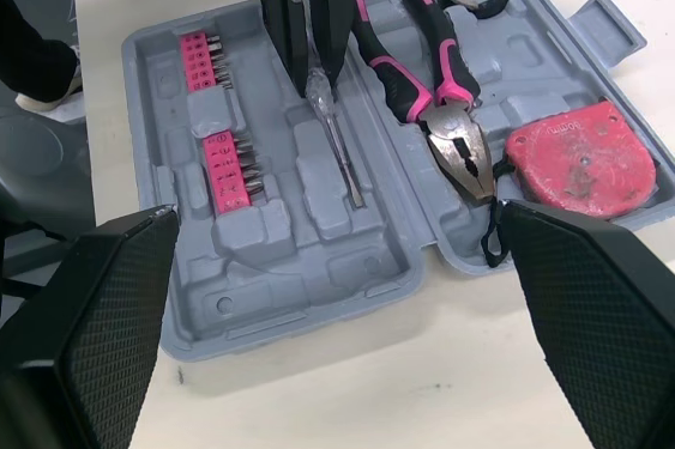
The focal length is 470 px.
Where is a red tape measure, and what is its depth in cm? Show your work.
Location: (580, 158)
Endpoints: (524, 186), (645, 146)
Size in the image = sqrt((645 - 524)^2 + (186 - 146)^2) = 127 px
True size: about 5.9 cm
Depth = focal length * true size / size in the image = 470 * 5.9 / 127 = 21.8 cm
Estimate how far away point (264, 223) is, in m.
0.230
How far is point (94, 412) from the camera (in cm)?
6.1
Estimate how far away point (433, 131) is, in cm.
24.3
